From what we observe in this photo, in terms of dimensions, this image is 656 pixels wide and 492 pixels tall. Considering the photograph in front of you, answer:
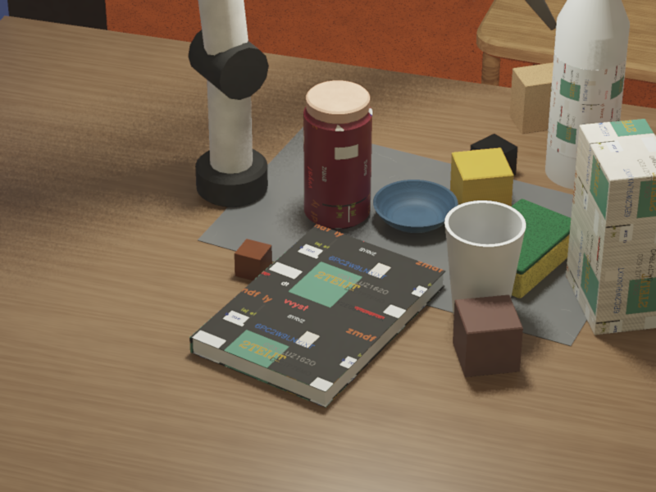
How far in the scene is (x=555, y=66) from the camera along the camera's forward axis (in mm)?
2049

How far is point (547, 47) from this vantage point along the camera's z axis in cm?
295.0

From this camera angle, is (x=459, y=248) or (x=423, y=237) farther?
(x=423, y=237)

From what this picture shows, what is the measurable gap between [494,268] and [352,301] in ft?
0.488

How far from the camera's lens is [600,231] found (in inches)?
72.21

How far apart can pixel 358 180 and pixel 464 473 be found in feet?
1.306

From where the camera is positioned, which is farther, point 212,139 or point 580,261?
point 212,139

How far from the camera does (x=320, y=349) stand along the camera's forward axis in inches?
72.45

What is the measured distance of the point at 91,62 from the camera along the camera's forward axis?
91.68 inches

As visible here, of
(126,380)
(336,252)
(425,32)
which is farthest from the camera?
(425,32)

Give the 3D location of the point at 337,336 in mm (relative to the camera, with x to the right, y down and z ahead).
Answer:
(9, 87, 1857)

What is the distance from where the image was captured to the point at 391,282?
192.9cm

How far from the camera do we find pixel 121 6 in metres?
4.028

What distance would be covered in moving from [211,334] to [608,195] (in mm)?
400

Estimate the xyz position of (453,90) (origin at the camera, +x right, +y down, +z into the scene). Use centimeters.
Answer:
(14.7, -18.3, 227.7)

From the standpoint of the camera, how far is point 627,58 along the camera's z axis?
9.593 feet

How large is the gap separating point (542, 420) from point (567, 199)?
37.0 cm
